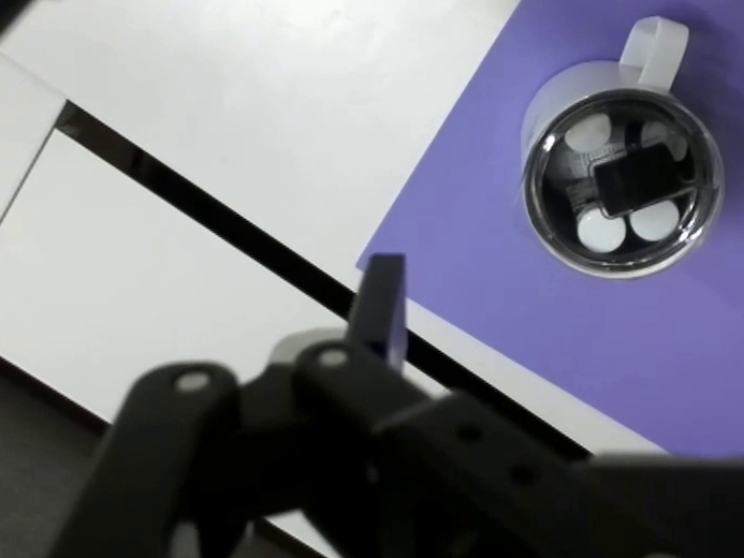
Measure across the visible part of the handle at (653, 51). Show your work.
Physical span: about 2.9 cm
Edge pixels: (641, 86), (665, 19)
Span in the image = sqrt((665 - 641)^2 + (86 - 19)^2) = 71 px
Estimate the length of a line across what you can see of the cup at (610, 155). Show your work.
Physical span: about 8.1 cm
Edge pixels: (522, 177), (708, 131)
Span in the image = sqrt((708 - 522)^2 + (177 - 131)^2) = 192 px
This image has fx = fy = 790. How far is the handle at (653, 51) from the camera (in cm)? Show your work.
Depth = focal length * physical span / span in the image = 790 * 2.9 / 71 = 32.3 cm
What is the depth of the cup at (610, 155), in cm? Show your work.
Depth = focal length * physical span / span in the image = 790 * 8.1 / 192 = 33.3 cm
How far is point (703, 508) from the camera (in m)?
0.089
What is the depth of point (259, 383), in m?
0.118
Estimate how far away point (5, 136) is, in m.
0.448
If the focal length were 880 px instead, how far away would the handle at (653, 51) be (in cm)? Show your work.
Depth = focal length * physical span / span in the image = 880 * 2.9 / 71 = 35.9 cm
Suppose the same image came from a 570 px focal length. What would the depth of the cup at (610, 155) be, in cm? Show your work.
Depth = focal length * physical span / span in the image = 570 * 8.1 / 192 = 24.0 cm
